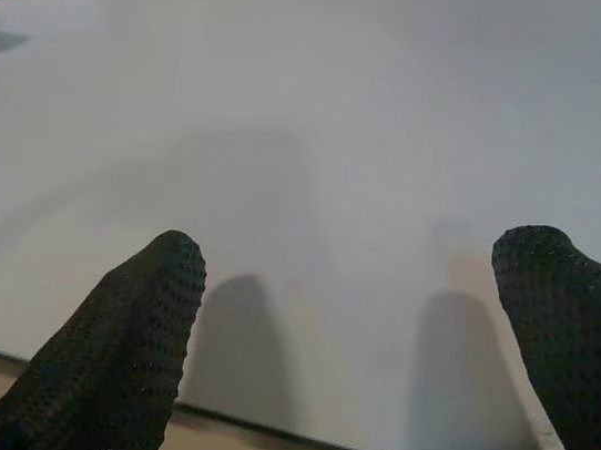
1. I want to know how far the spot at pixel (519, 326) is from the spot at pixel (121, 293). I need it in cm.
~7.3 centimeters.
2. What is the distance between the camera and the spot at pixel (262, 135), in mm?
~157 millimeters.
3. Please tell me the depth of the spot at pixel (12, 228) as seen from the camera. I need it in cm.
~13.2 centimeters.
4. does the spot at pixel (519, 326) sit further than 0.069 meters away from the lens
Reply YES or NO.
YES.
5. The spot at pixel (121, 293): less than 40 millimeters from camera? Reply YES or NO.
NO.
